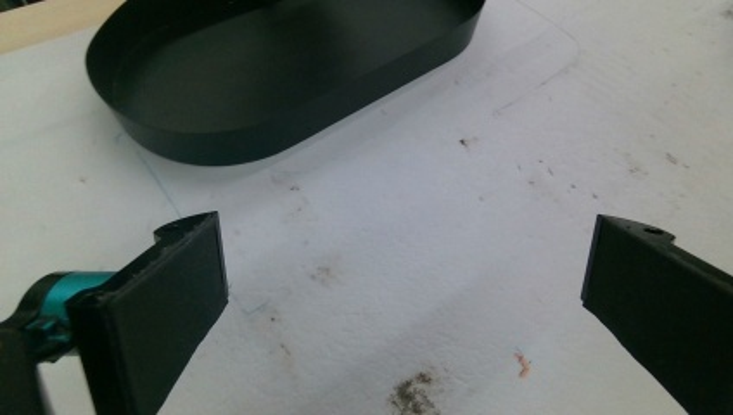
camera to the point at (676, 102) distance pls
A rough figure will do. approx. 29 centimeters
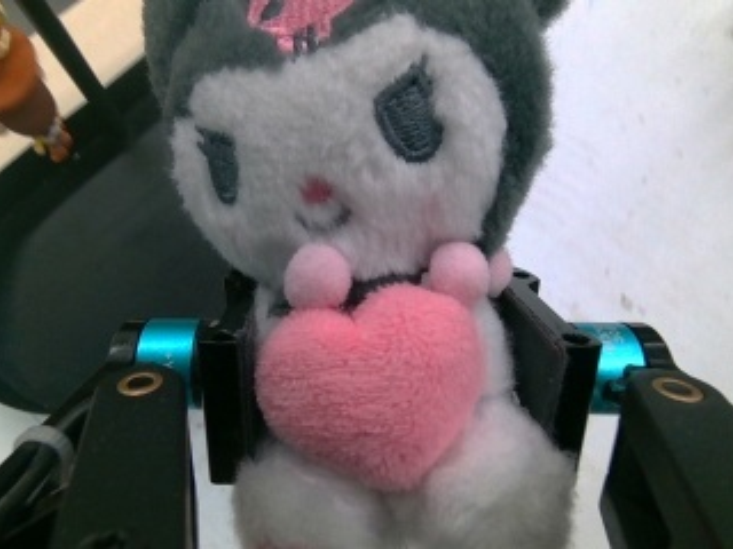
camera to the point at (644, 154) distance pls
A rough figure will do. approx. 34 centimeters
